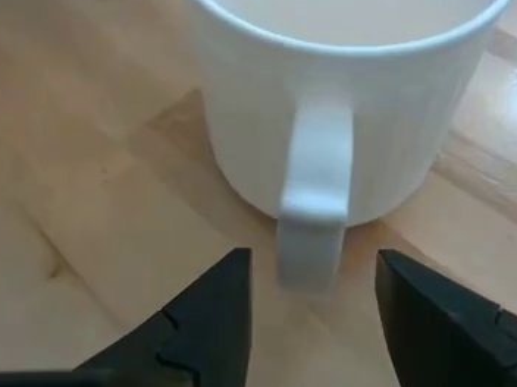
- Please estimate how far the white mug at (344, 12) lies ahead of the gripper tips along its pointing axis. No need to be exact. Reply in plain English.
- The fingertips would come level with the white mug at (344, 12) after a forward move of 0.08 m.
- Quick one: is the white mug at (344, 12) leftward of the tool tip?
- No.
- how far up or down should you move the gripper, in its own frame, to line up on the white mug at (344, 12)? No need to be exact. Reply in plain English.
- For the arm to point straight at the white mug at (344, 12), its up/down shift in gripper coordinates is 0.05 m up.
